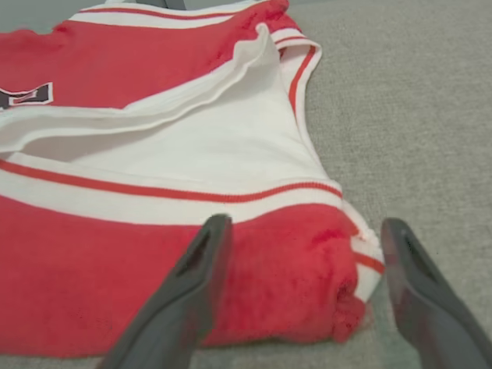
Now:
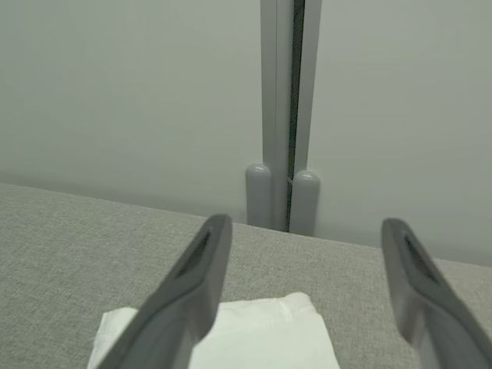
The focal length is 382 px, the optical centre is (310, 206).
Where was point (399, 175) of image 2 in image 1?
out of view
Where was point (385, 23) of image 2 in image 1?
out of view
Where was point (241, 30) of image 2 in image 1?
out of view
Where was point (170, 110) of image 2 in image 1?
out of view
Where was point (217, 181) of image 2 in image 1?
hidden
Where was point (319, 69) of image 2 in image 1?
out of view
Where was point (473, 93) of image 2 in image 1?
out of view
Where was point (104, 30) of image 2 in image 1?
out of view
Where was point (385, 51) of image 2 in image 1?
out of view
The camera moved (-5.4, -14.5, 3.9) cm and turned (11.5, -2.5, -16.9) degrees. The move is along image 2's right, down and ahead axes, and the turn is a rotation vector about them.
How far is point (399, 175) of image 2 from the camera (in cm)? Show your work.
Match in image 1: out of view, so can't triangulate
Depth by eye ≈ 51.8 cm
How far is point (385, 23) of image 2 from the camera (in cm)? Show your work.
Match in image 1: out of view, so can't triangulate
Depth by eye ≈ 40.8 cm
